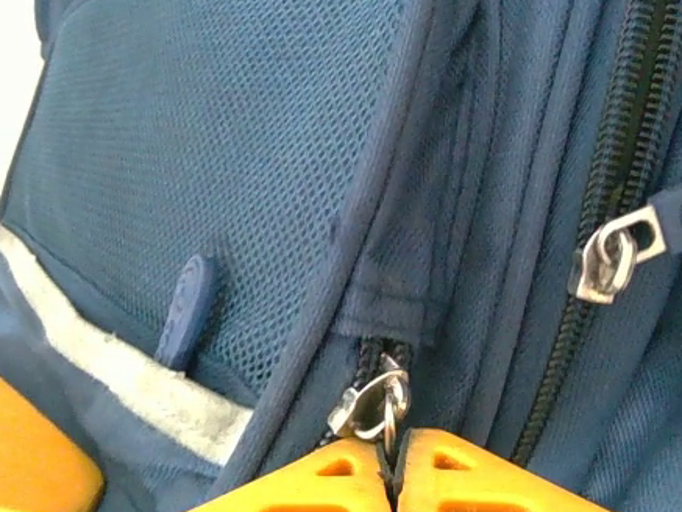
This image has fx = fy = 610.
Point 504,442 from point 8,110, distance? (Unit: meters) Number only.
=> 0.545
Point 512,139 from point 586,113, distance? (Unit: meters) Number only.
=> 0.013
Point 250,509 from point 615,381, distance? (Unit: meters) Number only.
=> 0.083
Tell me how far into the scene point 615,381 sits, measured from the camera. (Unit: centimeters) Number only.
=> 12.0
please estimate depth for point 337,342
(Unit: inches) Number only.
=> 4.0
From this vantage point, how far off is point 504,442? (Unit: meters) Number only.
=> 0.118
